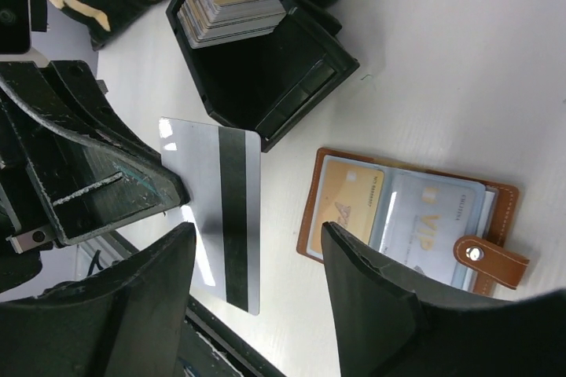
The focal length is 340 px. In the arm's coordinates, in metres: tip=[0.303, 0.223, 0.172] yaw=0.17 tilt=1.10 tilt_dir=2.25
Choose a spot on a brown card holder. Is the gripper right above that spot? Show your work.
Brown card holder: at (499, 265)
Where the gripper would land: (257, 227)
Gap right in the image ~ 0.067 m
Gap up in the image ~ -0.030 m
Image right, in the arm's axes = (cos(yaw), sin(yaw)) = (cos(0.17), sin(0.17)) = (0.986, 0.169)
Image up, in the arm's axes = (-sin(yaw), cos(yaw)) = (-0.169, 0.986)
Move = gap right * image right + gap up * image up = 0.067 * (0.986, 0.169) + (-0.030) * (-0.169, 0.986) = (0.071, -0.018) m
Goal = tip + move = (0.303, 0.223) + (0.071, -0.018) = (0.374, 0.205) m
Distance to move = sqrt(0.071**2 + (-0.018)**2) = 0.073 m
Lined up (within 0.02 m)? 0.073 >= 0.02, so no
